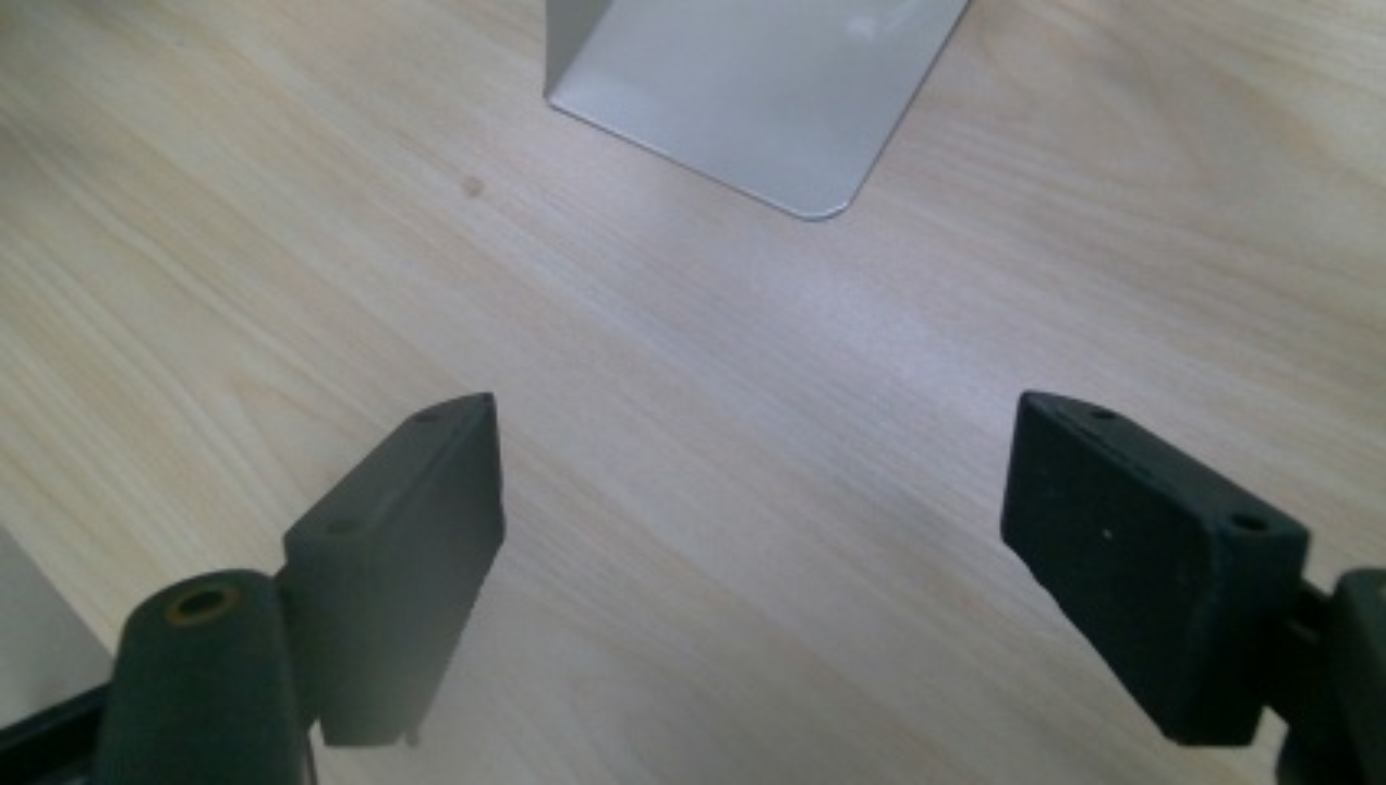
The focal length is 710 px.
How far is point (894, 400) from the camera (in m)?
0.15
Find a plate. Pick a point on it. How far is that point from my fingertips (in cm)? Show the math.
Where the fingertips would meet: pixel (748, 433), depth ≈ 11.2 cm
Plate: pixel (760, 86), depth ≈ 17.4 cm
Forward = object depth − fingertip depth = 17.4 − 11.2 = 6.2 cm
Right of the fingertips ≈ 0.8 cm
Down from the fingertips ≈ -8.1 cm
Total distance = √(forward² + right² + down²) = √(6.2² + 0.8² + (-8.1)²) = 10.2 cm
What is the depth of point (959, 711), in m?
0.14
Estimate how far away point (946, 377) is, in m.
0.15
